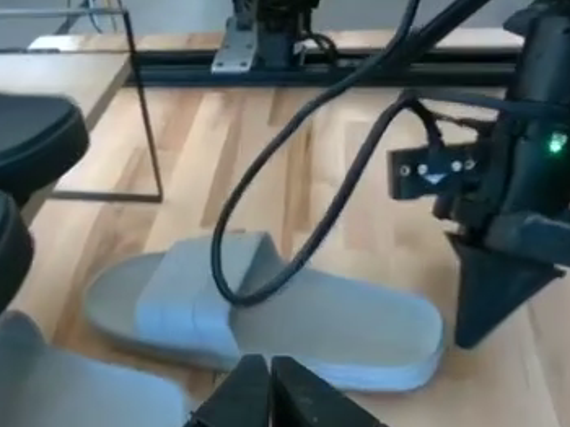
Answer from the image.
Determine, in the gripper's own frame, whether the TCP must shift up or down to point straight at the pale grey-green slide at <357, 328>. down
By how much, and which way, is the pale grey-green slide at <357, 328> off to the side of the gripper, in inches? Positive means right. +3.5
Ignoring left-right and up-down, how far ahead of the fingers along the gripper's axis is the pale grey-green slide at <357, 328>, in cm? 25.6
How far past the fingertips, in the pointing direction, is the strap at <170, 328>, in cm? 24.4
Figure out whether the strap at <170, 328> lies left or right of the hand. left
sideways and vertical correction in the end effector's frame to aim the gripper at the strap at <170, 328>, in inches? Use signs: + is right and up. (-1.8, -4.0)
